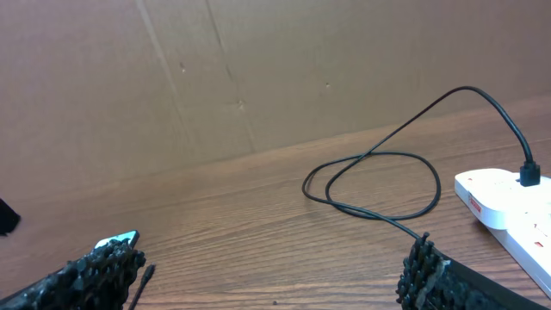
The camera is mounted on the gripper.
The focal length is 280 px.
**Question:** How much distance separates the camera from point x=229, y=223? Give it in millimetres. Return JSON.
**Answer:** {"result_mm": 436}

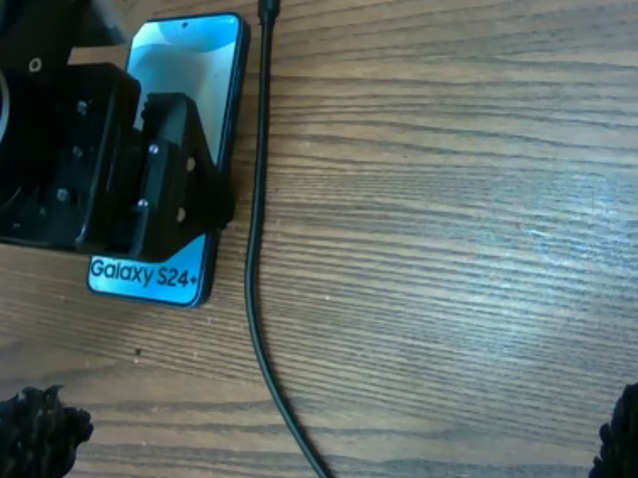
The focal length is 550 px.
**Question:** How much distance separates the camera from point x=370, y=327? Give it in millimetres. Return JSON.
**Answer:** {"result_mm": 248}

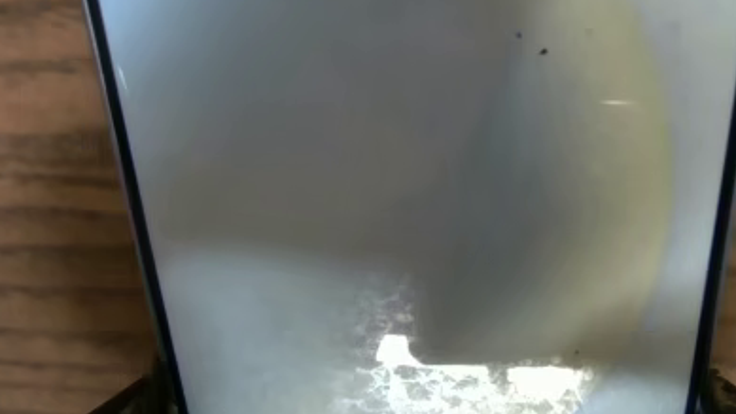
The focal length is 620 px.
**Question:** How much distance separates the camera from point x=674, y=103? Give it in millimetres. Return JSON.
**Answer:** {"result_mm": 70}

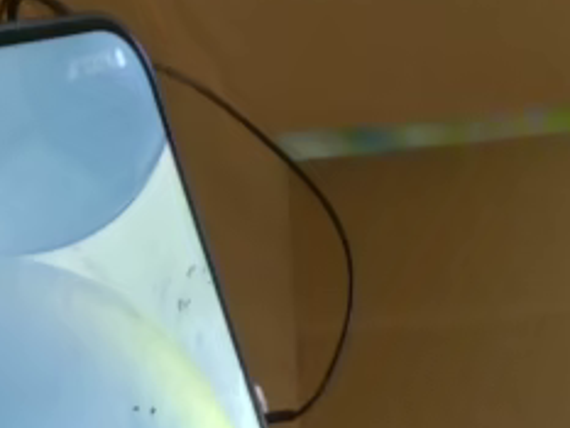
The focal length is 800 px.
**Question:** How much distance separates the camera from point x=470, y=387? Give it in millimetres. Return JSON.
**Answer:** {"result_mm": 873}

